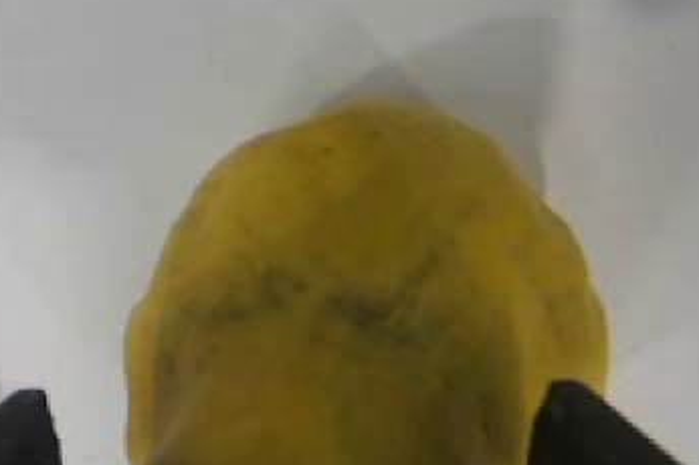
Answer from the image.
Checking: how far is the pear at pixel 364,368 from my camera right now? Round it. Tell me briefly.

Roughly 4 inches.

